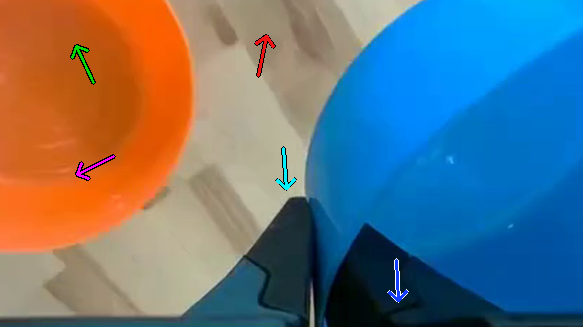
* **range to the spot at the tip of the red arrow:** 23.4 cm
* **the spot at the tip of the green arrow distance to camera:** 19.8 cm
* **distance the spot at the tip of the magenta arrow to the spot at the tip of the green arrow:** 5.7 cm
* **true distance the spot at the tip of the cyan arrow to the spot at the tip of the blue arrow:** 19.4 cm
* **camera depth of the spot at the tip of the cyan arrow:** 25.6 cm
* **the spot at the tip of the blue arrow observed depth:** 6.3 cm
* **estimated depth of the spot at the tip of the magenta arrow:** 20.5 cm
